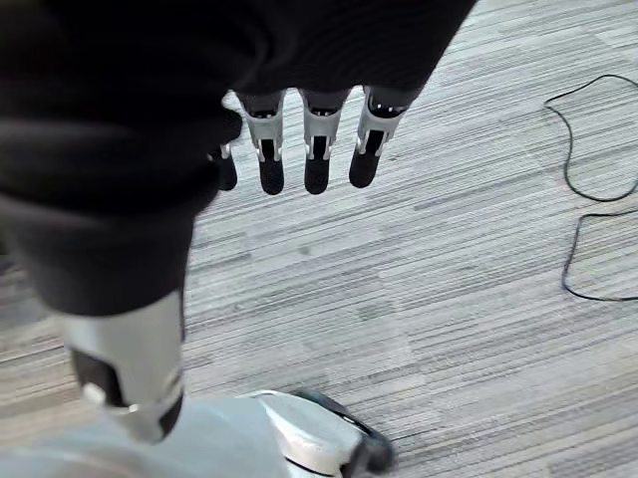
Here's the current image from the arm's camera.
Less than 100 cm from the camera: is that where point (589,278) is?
Yes.

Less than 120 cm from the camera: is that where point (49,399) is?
Yes.

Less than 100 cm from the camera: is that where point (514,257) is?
Yes.

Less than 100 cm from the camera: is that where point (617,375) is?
Yes.

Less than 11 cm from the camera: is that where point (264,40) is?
Yes.

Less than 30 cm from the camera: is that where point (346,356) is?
No.

